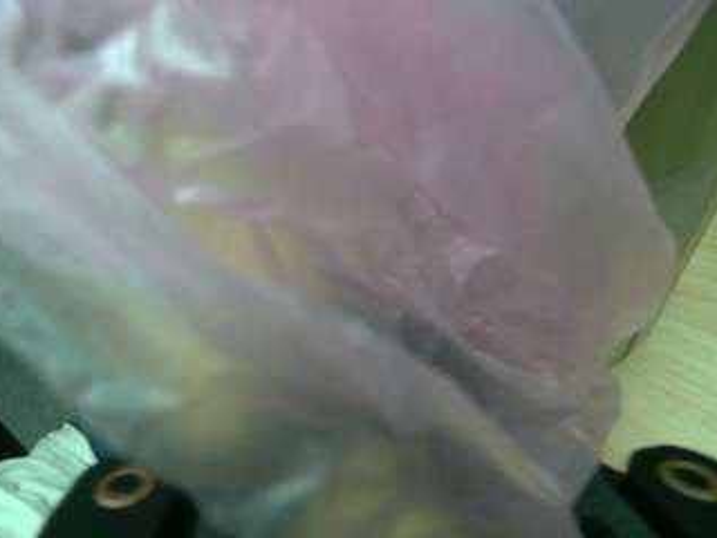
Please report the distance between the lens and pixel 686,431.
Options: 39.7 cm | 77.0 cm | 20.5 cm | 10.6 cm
20.5 cm

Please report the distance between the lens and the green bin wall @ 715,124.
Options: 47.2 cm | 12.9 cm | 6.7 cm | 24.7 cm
12.9 cm

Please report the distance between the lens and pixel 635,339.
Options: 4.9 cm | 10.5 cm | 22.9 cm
22.9 cm

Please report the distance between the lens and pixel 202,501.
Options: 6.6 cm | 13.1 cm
6.6 cm

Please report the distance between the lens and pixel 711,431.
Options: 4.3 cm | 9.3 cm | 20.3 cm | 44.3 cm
20.3 cm

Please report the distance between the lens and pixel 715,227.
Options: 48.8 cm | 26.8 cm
26.8 cm

